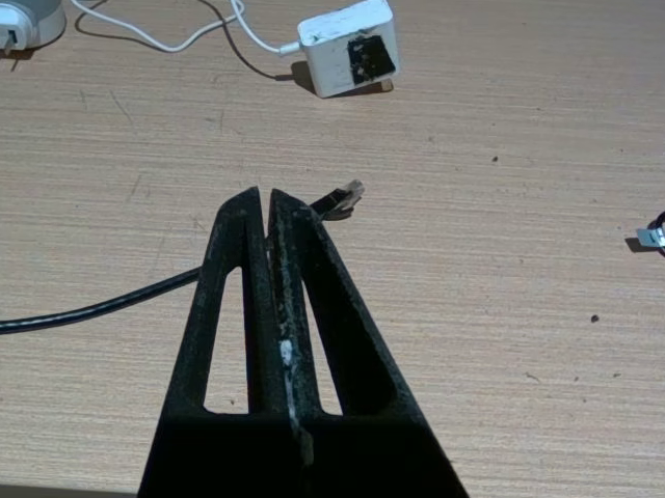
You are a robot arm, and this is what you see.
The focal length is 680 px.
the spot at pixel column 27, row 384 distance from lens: 28 centimetres
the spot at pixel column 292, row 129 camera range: 41 centimetres
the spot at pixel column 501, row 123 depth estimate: 44 centimetres
